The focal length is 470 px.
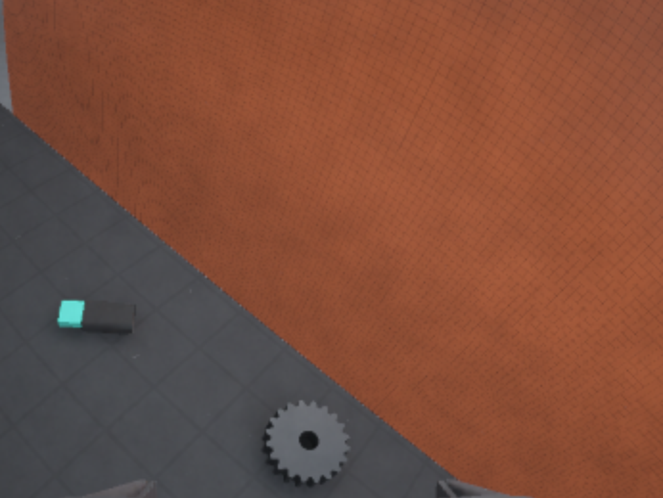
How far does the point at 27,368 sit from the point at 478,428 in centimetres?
65.1

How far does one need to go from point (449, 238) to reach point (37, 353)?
0.462 meters

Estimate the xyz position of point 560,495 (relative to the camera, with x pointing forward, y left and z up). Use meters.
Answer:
(0.650, -0.395, -0.394)

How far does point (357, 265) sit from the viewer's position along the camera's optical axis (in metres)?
0.676

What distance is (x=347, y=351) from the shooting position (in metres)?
0.784

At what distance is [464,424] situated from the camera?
27.80 inches

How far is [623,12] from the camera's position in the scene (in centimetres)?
33.7

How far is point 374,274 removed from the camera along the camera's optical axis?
2.187 feet

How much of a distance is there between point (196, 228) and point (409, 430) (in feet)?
1.766

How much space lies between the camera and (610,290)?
470 millimetres

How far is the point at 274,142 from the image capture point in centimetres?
64.8

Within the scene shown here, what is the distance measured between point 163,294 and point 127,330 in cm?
4.6

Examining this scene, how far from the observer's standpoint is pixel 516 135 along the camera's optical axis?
0.459 metres

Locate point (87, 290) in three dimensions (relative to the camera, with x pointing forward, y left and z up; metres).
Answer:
(0.318, 0.182, -0.027)
